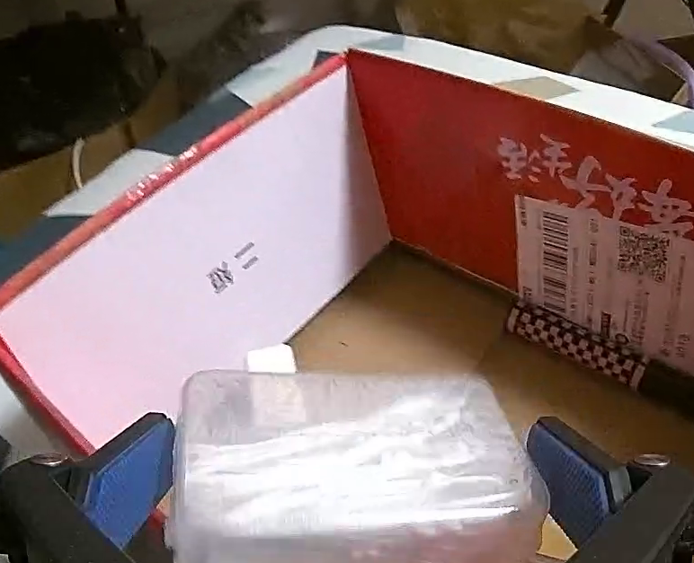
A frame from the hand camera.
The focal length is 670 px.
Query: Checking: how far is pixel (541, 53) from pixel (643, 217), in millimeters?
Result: 925 mm
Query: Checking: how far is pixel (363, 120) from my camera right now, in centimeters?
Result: 34.9 cm
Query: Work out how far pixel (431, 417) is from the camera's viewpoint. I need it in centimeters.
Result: 13.9 cm
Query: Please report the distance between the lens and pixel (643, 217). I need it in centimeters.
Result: 26.9 cm
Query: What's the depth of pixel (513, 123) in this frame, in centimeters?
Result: 28.8 cm
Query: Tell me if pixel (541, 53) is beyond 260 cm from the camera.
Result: No
